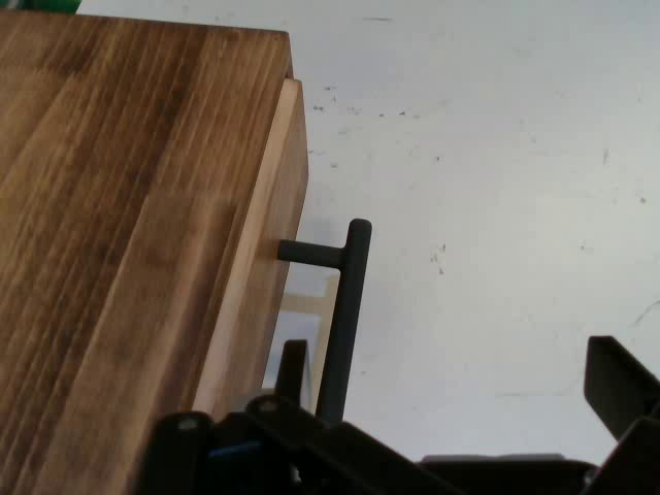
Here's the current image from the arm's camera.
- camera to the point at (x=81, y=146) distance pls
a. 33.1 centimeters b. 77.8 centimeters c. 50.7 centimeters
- a. 33.1 centimeters
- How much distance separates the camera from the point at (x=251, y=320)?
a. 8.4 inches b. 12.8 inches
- b. 12.8 inches
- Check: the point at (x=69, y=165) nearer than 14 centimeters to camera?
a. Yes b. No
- b. No
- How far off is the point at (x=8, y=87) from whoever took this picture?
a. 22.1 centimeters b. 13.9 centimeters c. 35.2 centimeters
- c. 35.2 centimeters
